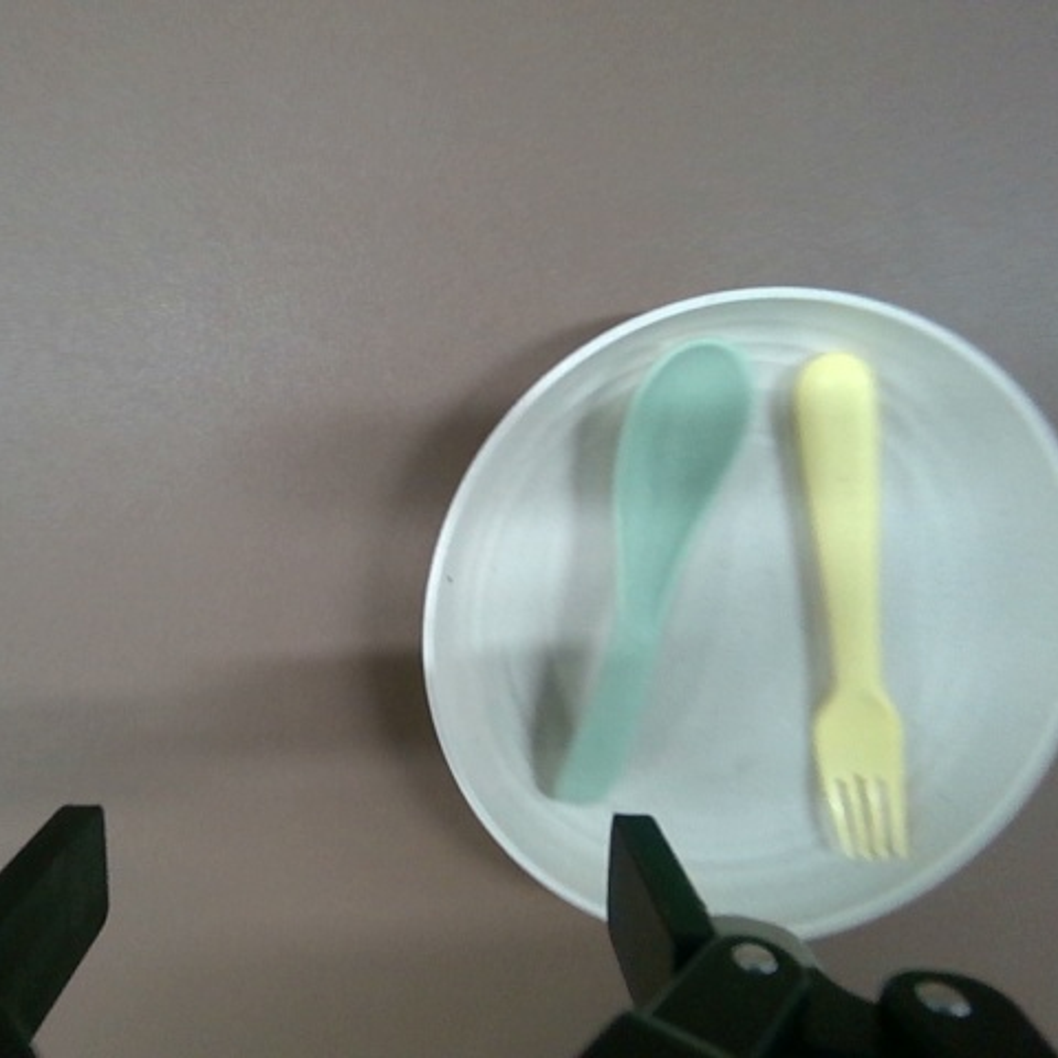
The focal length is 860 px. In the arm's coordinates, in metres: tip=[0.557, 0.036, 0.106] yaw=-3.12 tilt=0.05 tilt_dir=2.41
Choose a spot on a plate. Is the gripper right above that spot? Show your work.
Plate: at (986, 527)
Spot straight below the gripper: (367, 691)
Gap right in the image ≈ 0.197 m
Gap up in the image ≈ 0.049 m
Image right, in the arm's axes = (cos(yaw), sin(yaw)) = (cos(-3.12), sin(-3.12)) = (-1.000, -0.022)
Image up, in the arm's axes = (-sin(yaw), cos(yaw)) = (0.022, -1.000)
Move = gap right * image right + gap up * image up = 0.197 * (-1.000, -0.022) + 0.049 * (0.022, -1.000) = (-0.196, -0.053) m
Target = tip + move = (0.557, 0.036) + (-0.196, -0.053) = (0.361, -0.017) m
Distance to move = sqrt((-0.196)^2 + (-0.053)^2) = 0.203 m
Lined up (within 0.02 m)? 0.203 >= 0.02, so no
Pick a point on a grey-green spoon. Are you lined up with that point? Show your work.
Grey-green spoon: at (686, 417)
Spot straight below the gripper: (367, 691)
Gap right in the image ≈ 0.094 m
Gap up in the image ≈ 0.084 m
Image right, in the arm's axes = (cos(yaw), sin(yaw)) = (cos(-3.12), sin(-3.12)) = (-1.000, -0.022)
Image up, in the arm's axes = (-sin(yaw), cos(yaw)) = (0.022, -1.000)
Move = gap right * image right + gap up * image up = 0.094 * (-1.000, -0.022) + 0.084 * (0.022, -1.000) = (-0.092, -0.086) m
Target = tip + move = (0.557, 0.036) + (-0.092, -0.086) = (0.465, -0.050) m
Distance to move = sqrt((-0.092)^2 + (-0.086)^2) = 0.126 m
Lined up (within 0.02 m)? 0.126 >= 0.02, so no
